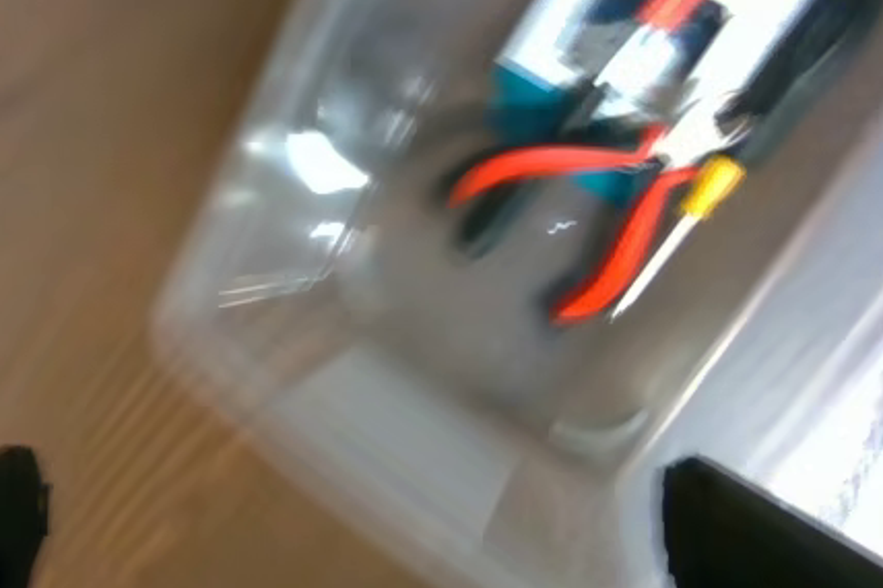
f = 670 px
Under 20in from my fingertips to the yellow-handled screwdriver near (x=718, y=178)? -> yes
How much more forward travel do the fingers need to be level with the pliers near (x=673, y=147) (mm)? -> It's 174mm.
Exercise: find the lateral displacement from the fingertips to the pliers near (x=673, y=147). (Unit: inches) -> Roughly 4.7in to the right for the pliers near (x=673, y=147).
